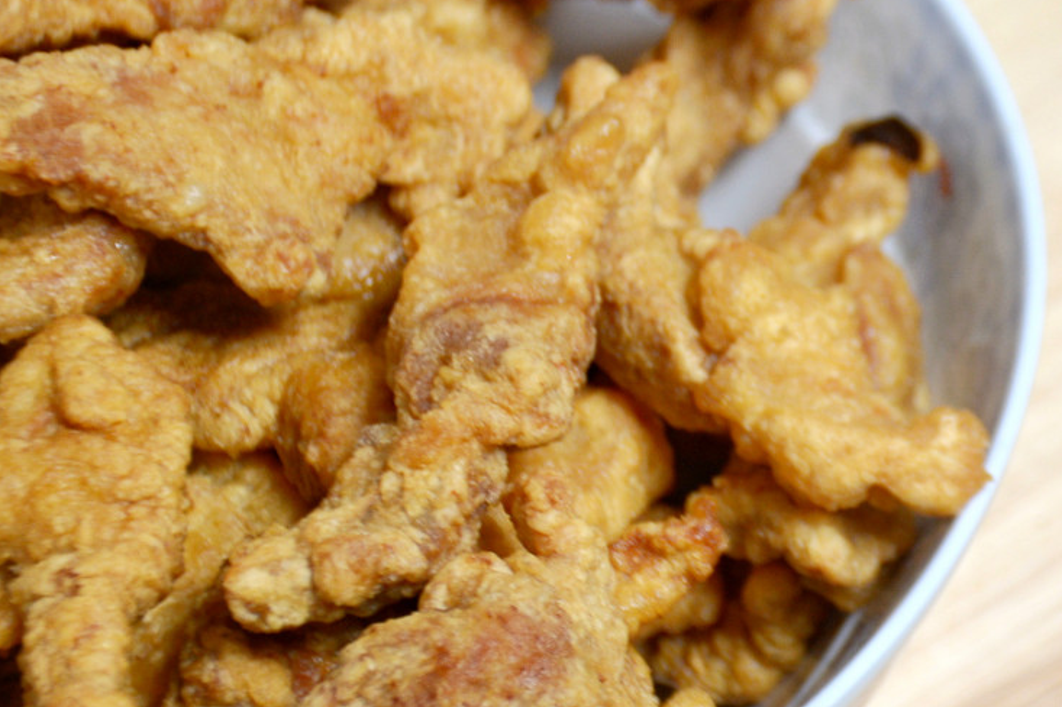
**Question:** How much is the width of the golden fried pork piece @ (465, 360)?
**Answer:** 2.5 cm

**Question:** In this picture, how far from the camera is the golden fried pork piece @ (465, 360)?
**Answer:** 43.0 cm

